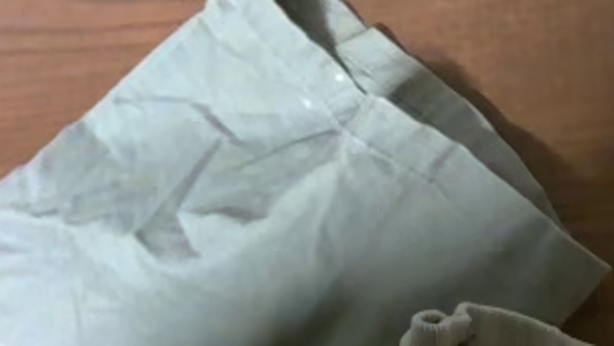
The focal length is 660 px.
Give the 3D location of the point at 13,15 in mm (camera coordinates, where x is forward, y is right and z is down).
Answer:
(403, -162, -89)

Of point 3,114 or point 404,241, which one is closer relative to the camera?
point 404,241

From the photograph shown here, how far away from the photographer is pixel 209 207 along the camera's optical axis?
31.7 centimetres

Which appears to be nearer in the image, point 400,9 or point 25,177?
point 400,9

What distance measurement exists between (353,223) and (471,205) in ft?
0.170

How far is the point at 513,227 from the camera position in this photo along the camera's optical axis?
249 mm

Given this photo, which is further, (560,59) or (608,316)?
(560,59)

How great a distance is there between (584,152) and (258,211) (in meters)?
0.144

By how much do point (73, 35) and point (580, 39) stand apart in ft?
0.873

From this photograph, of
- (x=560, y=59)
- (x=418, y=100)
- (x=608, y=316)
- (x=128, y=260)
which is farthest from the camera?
(x=128, y=260)

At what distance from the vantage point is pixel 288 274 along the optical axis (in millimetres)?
291

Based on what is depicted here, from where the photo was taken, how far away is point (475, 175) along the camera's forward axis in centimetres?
26.0

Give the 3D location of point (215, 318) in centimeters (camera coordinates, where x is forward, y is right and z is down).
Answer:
(30.3, -3.8, 6.4)

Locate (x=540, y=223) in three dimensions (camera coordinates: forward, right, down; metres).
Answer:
(0.244, 0.090, 0.020)

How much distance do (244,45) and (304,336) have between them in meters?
0.141

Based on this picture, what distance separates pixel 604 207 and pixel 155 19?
0.243m

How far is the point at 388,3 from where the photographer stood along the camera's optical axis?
298 millimetres

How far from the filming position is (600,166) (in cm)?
24.1

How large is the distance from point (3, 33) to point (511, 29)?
288mm

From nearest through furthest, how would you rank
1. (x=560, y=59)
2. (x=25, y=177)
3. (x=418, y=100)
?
(x=560, y=59) → (x=418, y=100) → (x=25, y=177)

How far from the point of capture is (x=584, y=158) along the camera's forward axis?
24.4 centimetres

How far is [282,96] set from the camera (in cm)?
31.2

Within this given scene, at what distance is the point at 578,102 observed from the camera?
250 millimetres
